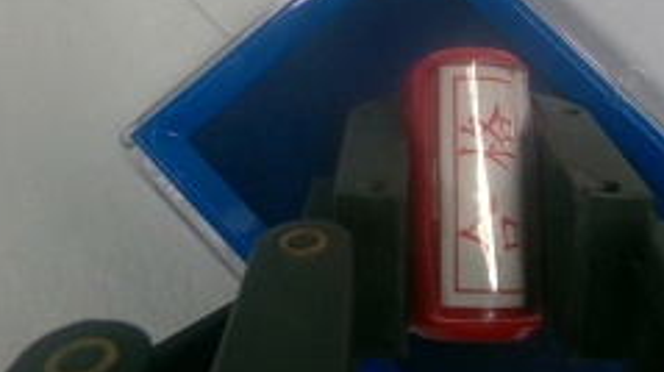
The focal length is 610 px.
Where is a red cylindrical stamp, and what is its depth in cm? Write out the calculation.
Pixel: (465, 87)
Edges: (464, 48), (477, 339)
Size in pixels = sqrt((477 - 464)**2 + (339 - 48)**2) = 291 px
Actual size ~ 4.3 cm
Depth = focal length * actual size / size in pixels = 610 * 4.3 / 291 = 9.0 cm
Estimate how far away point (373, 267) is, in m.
0.074
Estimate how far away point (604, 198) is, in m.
0.071
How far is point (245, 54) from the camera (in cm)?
12.8
